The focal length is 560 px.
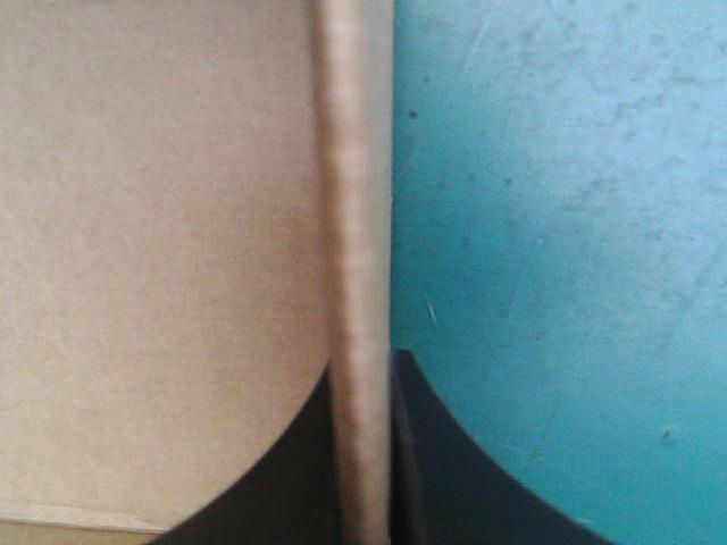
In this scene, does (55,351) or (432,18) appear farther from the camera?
(55,351)

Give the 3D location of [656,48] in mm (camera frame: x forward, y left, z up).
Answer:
(139, -72, 48)

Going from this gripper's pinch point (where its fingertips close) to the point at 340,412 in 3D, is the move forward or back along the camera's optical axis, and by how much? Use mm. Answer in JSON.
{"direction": "back", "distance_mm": 30}

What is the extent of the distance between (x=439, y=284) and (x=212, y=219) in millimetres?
69

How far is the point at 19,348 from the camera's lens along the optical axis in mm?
188

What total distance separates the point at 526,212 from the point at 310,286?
0.213ft

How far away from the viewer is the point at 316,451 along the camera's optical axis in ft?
0.265

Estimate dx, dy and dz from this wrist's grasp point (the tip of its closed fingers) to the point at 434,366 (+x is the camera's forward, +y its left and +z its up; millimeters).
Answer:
(46, -20, -4)

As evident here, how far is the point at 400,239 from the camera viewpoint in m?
0.161

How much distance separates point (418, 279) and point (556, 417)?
0.058 m

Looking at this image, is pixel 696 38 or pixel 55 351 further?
pixel 55 351

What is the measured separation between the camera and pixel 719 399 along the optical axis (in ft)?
0.518

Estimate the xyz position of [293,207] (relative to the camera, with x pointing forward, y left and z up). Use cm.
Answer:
(16.0, 2.0, 1.1)

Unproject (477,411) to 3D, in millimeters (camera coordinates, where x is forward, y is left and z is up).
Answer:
(170, -35, -50)

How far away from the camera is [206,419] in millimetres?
183

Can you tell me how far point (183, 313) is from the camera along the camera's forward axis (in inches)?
6.89

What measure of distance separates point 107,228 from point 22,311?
1.74 inches

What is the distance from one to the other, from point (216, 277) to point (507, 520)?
124mm

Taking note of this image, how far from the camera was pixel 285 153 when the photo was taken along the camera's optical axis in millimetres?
157

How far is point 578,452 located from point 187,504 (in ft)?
0.421

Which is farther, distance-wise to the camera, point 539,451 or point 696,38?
point 539,451

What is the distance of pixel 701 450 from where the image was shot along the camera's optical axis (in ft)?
0.532

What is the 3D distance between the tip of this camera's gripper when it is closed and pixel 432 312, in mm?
48

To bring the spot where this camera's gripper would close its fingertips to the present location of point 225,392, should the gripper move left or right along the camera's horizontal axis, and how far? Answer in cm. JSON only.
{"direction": "left", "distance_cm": 4.5}

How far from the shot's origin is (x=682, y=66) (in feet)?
0.455
